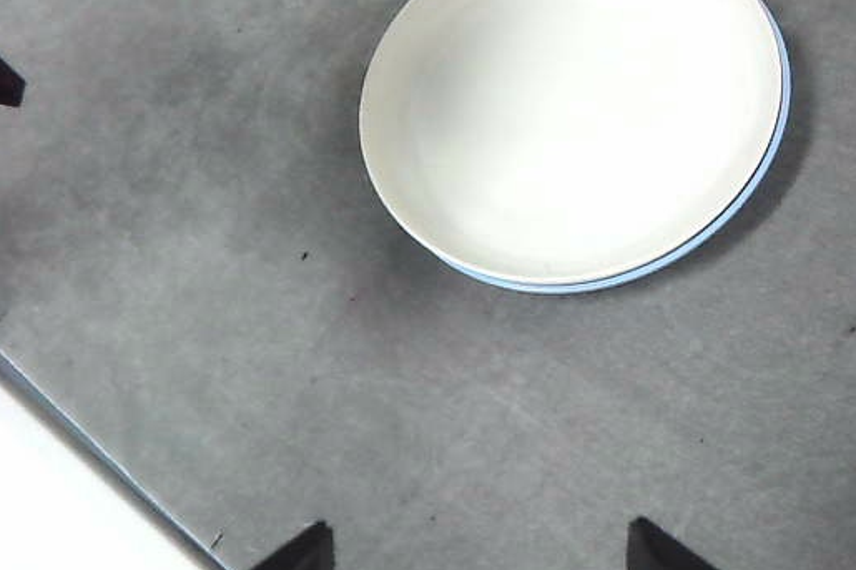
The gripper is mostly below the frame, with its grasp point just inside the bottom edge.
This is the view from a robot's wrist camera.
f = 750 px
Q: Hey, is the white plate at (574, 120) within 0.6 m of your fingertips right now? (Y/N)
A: Y.
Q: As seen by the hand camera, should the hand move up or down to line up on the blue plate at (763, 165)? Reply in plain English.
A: The gripper should go up.
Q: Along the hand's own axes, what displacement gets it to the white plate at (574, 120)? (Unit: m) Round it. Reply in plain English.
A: The gripper should go 0.05 m to the right, 0.05 m up and 0.30 m forward.
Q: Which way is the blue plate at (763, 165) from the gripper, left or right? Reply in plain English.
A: Easy: right.
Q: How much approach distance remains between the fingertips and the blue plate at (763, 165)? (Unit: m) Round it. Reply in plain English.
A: Approximately 0.23 m.
